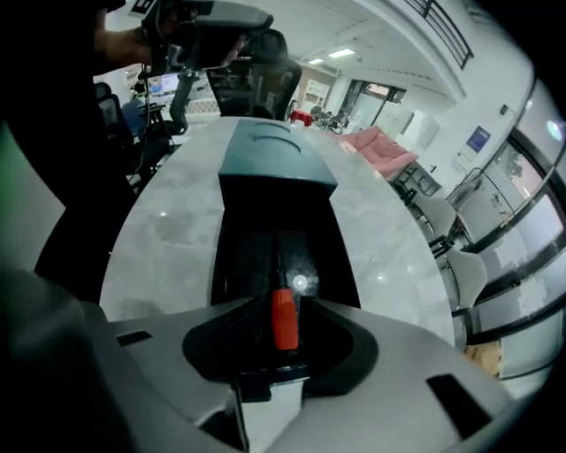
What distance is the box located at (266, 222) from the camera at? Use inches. Its depth is about 7.7 in.
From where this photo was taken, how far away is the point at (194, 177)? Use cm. I'd estimate 21.6 cm.
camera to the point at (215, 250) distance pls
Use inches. The point at (215, 250) sits about 6.1 in away.
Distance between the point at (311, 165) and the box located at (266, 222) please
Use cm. About 10.6 cm.
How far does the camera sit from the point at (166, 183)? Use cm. Roughly 19.4 cm.
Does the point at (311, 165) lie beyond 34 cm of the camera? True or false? False.
